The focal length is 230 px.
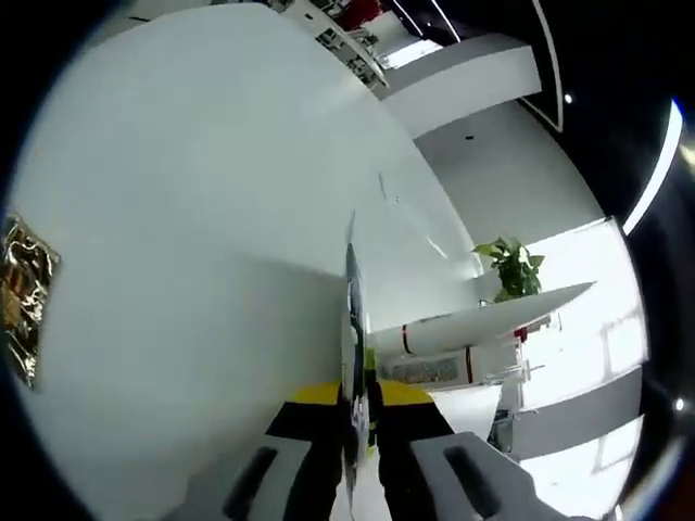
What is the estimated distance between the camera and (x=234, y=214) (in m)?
0.112

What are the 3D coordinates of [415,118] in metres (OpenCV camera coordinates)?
(0.626, -1.697, 2.027)

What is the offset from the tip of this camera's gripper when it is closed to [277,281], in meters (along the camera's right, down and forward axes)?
(-0.043, -0.046, 0.001)

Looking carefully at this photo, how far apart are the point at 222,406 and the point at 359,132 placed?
38.9 centimetres

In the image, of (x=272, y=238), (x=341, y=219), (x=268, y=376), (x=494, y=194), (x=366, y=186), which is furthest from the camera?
(x=494, y=194)

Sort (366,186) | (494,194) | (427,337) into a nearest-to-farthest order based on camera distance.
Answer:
(427,337) < (366,186) < (494,194)

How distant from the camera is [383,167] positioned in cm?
35.6

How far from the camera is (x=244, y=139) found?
0.128 meters

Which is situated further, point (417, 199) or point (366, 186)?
point (417, 199)

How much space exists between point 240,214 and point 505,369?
0.645 feet

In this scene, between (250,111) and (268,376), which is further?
(250,111)

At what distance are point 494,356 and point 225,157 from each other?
0.219m

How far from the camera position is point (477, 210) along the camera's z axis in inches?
89.35

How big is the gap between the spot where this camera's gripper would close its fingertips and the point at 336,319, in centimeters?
3.9

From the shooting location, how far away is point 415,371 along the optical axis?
157mm

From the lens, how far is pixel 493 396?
762mm

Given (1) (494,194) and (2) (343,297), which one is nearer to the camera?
(2) (343,297)

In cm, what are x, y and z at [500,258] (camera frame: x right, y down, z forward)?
(64.7, -7.2, 90.2)

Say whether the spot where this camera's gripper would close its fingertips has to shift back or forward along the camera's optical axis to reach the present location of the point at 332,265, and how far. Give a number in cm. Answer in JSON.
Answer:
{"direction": "forward", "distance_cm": 4.7}

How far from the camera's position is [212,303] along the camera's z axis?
0.089 metres

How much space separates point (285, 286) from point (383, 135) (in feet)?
1.516

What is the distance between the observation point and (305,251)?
15.2cm

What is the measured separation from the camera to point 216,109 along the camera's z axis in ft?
0.358

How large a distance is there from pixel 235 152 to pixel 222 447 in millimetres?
167

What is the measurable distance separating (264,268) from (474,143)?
3.211 metres

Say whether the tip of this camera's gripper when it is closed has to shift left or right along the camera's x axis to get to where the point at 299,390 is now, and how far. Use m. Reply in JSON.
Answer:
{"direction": "left", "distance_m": 0.029}

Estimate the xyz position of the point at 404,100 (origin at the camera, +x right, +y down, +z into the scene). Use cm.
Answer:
(47.5, -177.9, 181.3)
